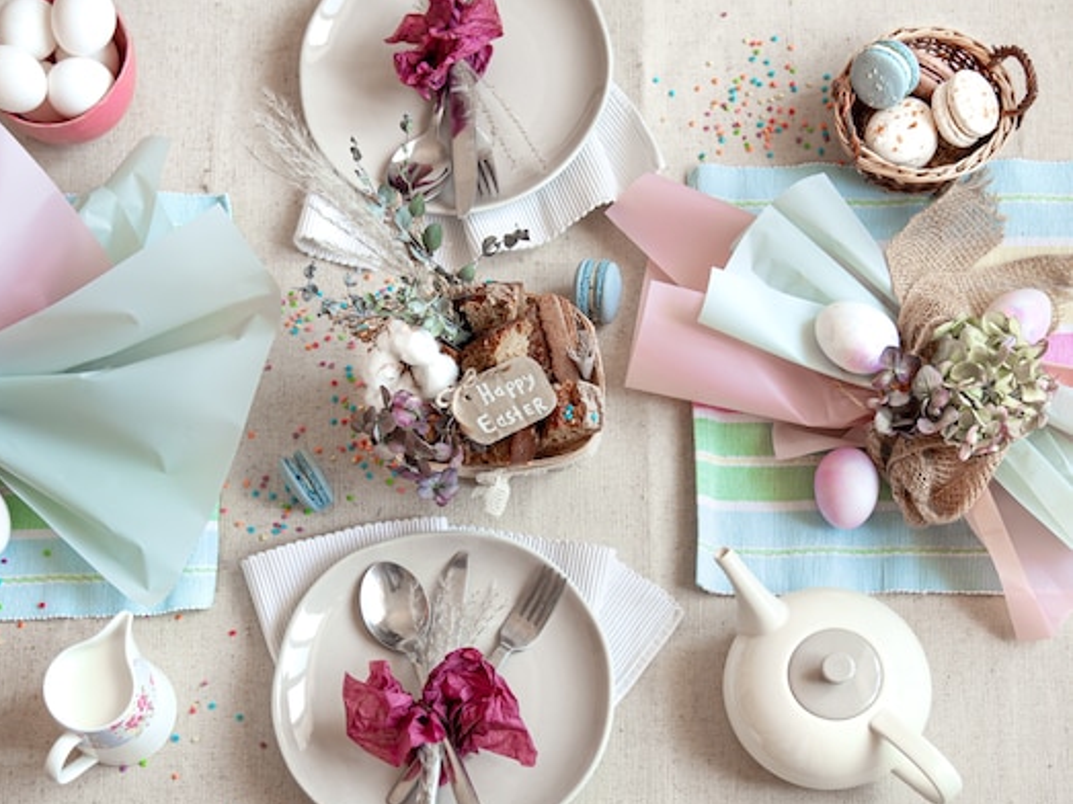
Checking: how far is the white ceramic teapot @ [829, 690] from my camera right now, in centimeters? 131.2 centimeters
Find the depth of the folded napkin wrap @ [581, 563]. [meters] 1.414 meters
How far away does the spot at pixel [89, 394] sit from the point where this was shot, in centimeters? 138.7 centimeters
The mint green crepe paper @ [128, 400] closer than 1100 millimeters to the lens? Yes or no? No
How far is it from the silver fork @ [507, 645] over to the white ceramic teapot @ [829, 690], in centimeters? 21.8 centimeters
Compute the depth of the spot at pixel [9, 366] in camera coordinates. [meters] 1.397 meters
